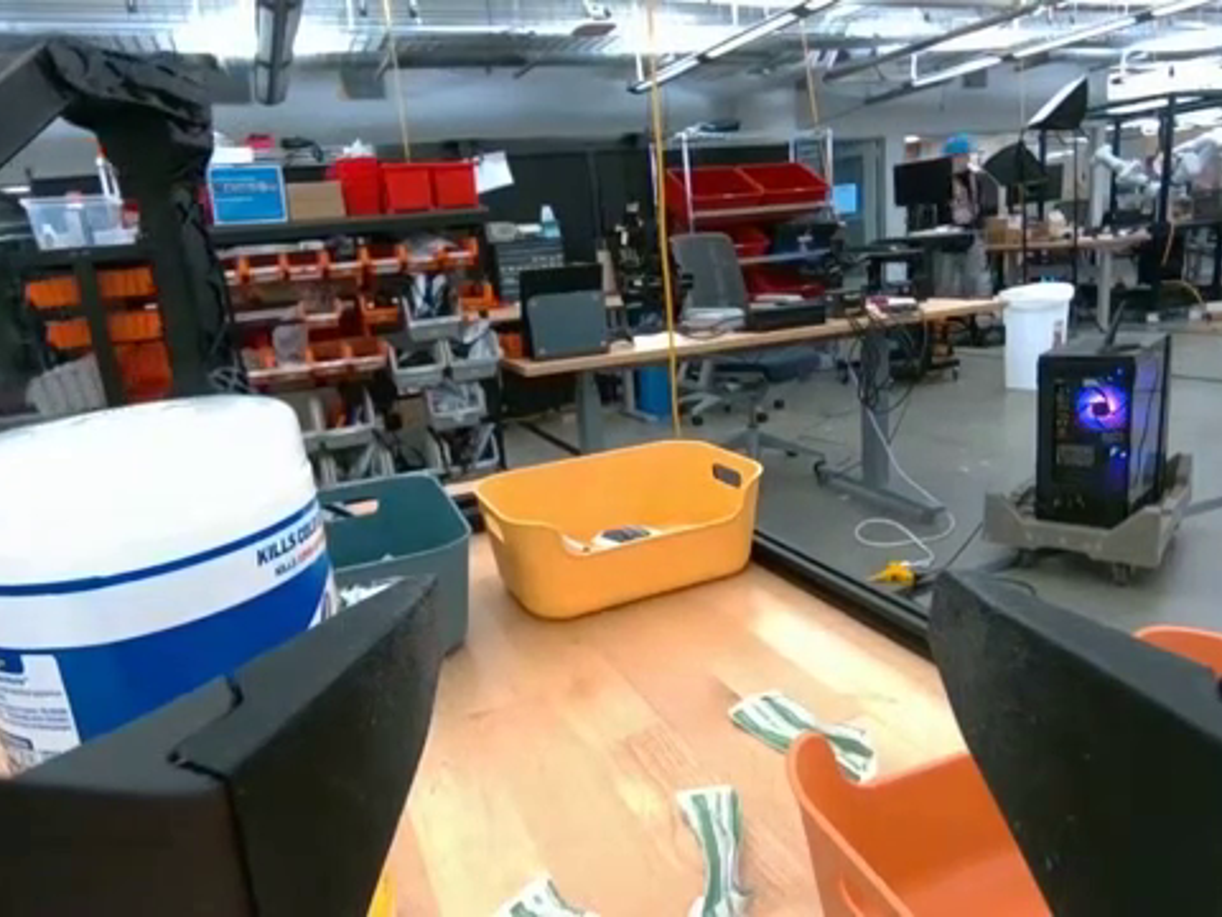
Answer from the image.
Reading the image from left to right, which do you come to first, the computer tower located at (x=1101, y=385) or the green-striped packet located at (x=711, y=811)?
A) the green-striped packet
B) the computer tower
A

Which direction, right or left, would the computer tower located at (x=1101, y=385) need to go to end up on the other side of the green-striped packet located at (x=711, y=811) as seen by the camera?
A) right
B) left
B

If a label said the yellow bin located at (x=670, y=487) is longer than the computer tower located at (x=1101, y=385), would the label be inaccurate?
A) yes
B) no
A

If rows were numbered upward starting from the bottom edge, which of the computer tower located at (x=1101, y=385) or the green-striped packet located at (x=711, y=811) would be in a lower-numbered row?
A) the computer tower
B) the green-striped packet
B

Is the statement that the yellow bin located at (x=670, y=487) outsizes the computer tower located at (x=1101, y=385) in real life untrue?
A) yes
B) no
A

